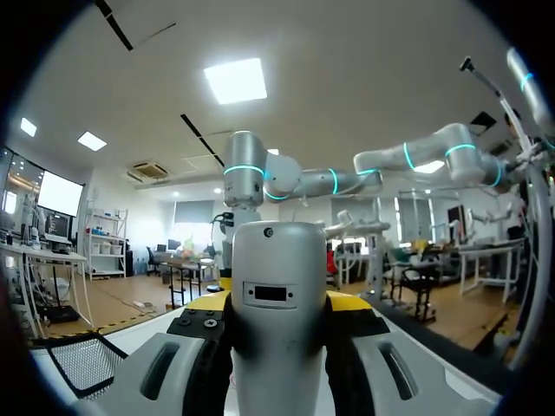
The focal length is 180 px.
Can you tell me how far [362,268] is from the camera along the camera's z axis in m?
4.303

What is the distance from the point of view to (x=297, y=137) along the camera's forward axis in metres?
2.693

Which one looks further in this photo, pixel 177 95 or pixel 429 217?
pixel 429 217

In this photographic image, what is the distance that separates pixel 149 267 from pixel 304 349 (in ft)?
19.633

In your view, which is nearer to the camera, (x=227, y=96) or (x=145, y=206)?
(x=227, y=96)

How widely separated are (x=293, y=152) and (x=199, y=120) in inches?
66.74

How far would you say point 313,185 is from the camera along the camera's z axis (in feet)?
1.828

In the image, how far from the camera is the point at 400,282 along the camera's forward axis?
6.779ft

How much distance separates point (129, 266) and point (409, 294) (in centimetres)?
617.1

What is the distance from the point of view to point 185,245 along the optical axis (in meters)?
2.081

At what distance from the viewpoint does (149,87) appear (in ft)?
4.286

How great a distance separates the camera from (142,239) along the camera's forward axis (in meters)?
4.185

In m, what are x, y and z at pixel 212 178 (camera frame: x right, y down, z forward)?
(-1.601, -0.825, 4.006)

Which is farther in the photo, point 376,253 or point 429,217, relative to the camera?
point 429,217

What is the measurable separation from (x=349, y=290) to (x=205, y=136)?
13.040ft

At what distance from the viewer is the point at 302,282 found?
7.5 centimetres

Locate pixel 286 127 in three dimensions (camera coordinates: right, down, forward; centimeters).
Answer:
(6.8, -125.7, 245.8)
